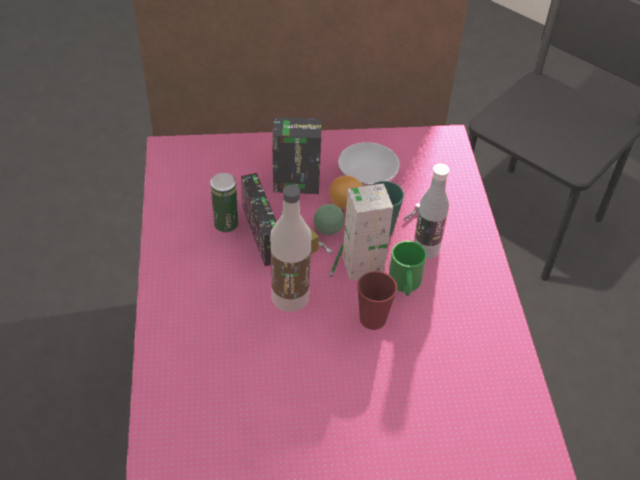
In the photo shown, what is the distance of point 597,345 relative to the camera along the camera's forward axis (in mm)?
2727

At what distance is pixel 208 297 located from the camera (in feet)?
5.598

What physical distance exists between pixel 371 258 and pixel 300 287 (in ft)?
0.545

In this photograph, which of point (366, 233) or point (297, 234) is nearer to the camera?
point (297, 234)

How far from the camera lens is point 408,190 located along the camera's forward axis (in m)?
1.933

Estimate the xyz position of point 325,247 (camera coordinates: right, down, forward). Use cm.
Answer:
(1.2, 1.6, 179.6)

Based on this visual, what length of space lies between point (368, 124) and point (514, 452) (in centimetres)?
107.7

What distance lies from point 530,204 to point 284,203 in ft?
6.075

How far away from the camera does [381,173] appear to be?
1.961 m

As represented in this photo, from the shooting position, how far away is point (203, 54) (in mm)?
2080

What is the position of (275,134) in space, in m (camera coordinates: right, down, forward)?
(-0.094, -0.223, 1.792)

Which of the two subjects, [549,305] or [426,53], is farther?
[549,305]

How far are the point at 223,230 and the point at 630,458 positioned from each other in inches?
56.72

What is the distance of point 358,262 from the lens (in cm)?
170.7

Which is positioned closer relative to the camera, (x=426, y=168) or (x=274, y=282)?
(x=274, y=282)

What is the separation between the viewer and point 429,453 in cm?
149.0

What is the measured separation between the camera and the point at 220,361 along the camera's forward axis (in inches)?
63.17
